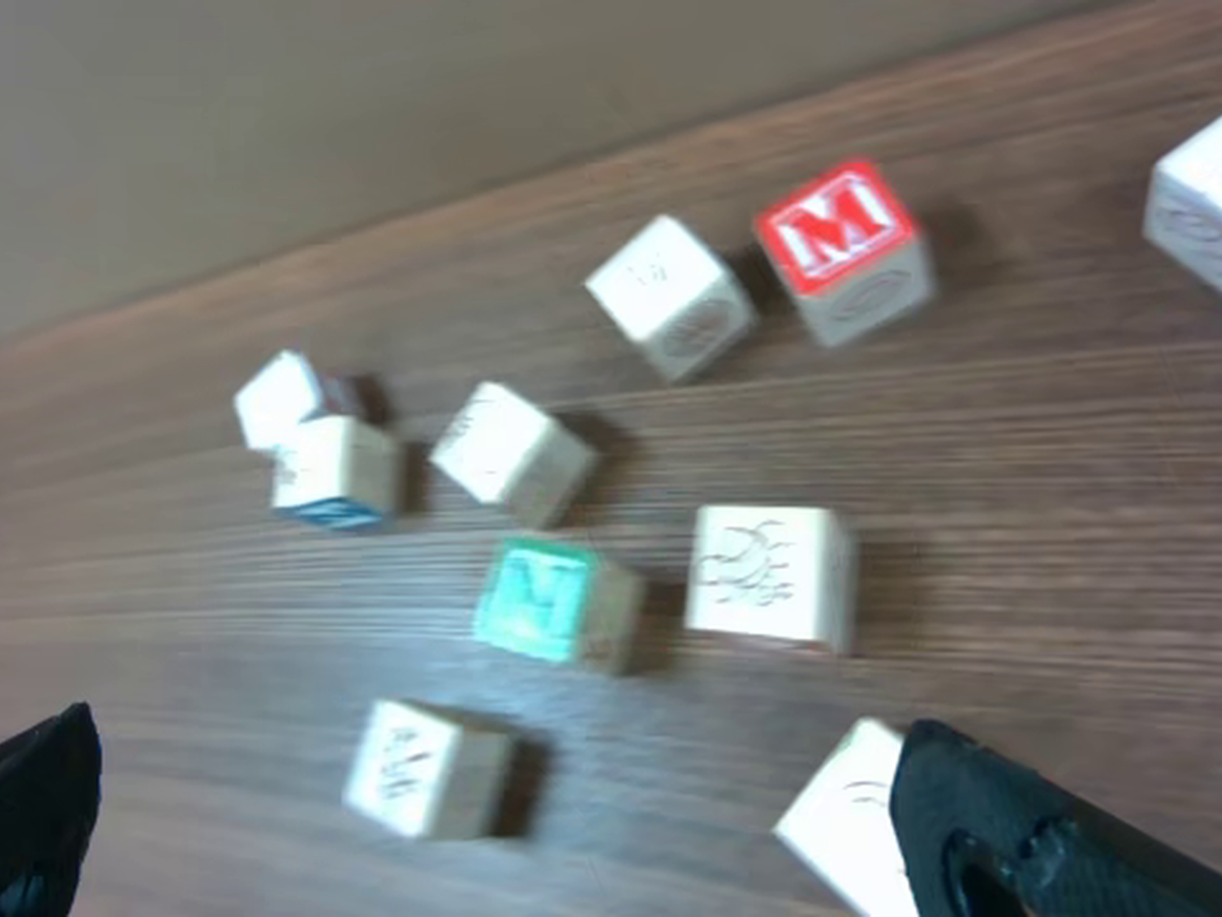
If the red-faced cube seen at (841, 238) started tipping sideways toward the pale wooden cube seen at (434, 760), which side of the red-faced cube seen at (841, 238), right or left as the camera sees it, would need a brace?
left
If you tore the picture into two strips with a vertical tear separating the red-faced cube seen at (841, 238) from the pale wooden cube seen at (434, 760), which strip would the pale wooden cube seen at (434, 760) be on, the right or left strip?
left
